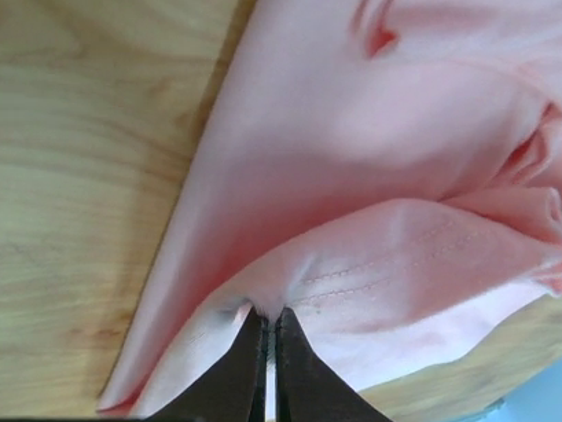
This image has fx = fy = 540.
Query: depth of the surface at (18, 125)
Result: Depth: 123 mm.
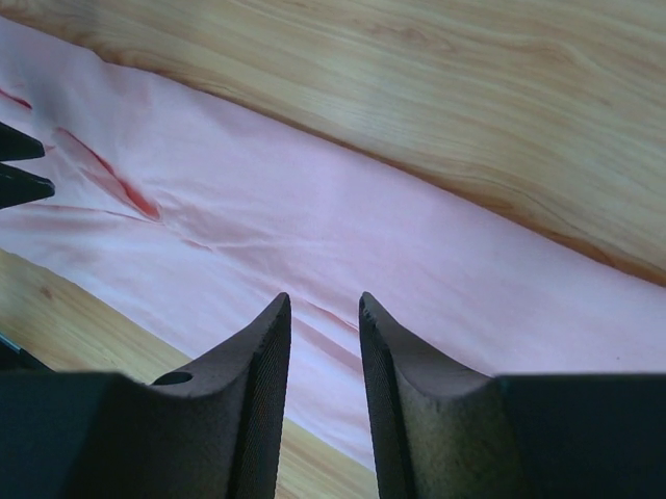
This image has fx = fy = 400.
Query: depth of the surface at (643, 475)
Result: Depth: 30 mm.
